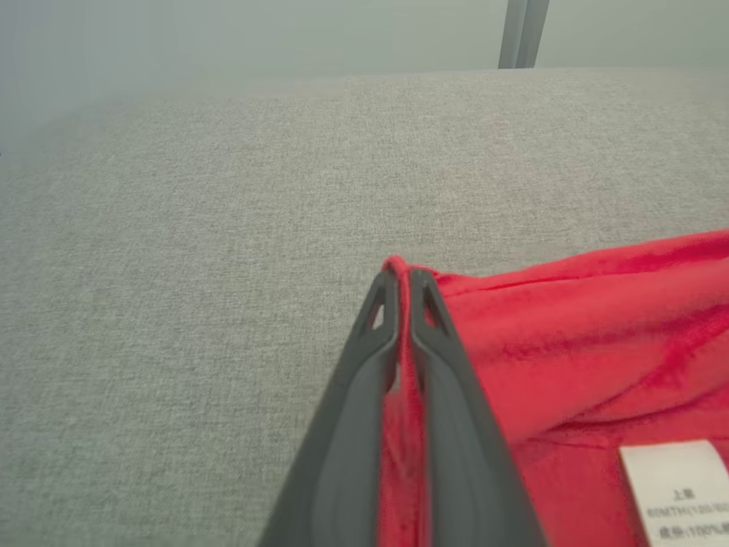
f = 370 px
Given the surface at (659, 233) and the surface at (191, 163), return the one farther from the camera.
Answer:
The surface at (191, 163)
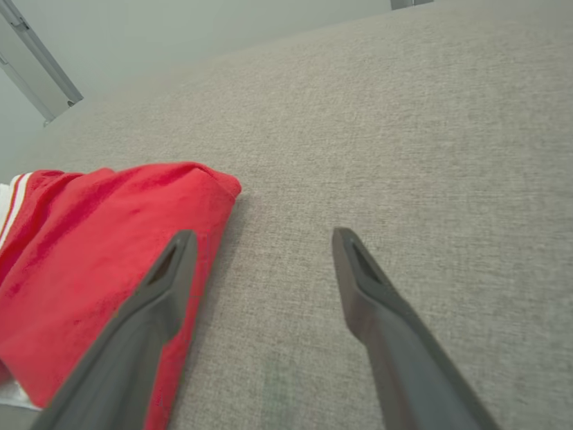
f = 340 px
Given the surface at (434, 320) and the surface at (147, 89), return the one farther from the camera.
Answer:
The surface at (147, 89)
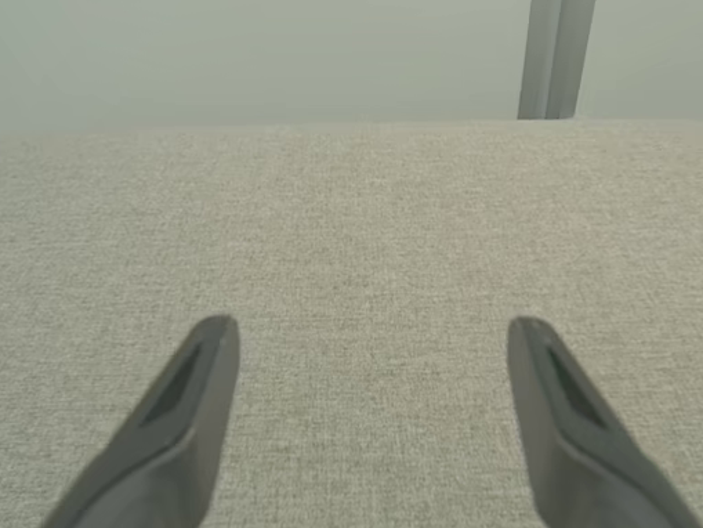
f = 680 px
Given the surface at (652, 192) and the surface at (359, 18), return the one farther from the camera.
Answer:
The surface at (359, 18)
